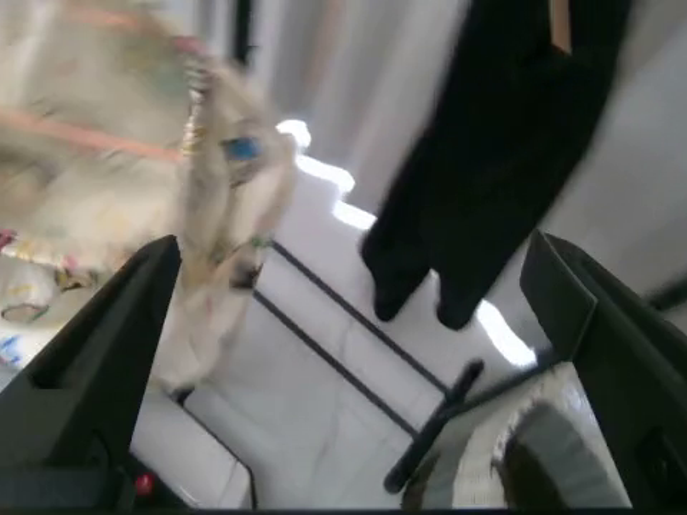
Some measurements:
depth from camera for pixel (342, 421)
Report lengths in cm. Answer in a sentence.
Along the camera's viewing axis, pixel (342, 421) is 107.0 centimeters out.

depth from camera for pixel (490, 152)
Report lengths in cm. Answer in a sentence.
Along the camera's viewing axis, pixel (490, 152) is 51.1 centimeters out.

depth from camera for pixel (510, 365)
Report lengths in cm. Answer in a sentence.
Along the camera's viewing axis, pixel (510, 365) is 123.0 centimeters out.

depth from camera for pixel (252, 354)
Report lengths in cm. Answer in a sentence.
Along the camera's viewing axis, pixel (252, 354) is 109.7 centimeters out.

